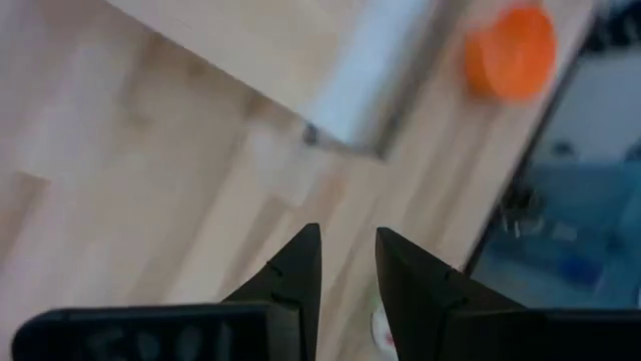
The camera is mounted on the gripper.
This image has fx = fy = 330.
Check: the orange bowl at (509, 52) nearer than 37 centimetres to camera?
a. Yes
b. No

b.

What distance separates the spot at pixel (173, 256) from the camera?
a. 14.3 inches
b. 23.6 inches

a.

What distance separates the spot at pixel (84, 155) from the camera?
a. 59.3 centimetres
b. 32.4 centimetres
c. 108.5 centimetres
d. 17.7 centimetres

b.

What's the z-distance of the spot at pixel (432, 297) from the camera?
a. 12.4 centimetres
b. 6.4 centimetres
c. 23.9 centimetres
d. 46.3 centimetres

b.

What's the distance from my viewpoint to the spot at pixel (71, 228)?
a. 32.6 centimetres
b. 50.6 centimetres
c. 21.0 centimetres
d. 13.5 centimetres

a.

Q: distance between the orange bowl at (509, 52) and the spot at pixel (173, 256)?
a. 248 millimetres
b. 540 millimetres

b.

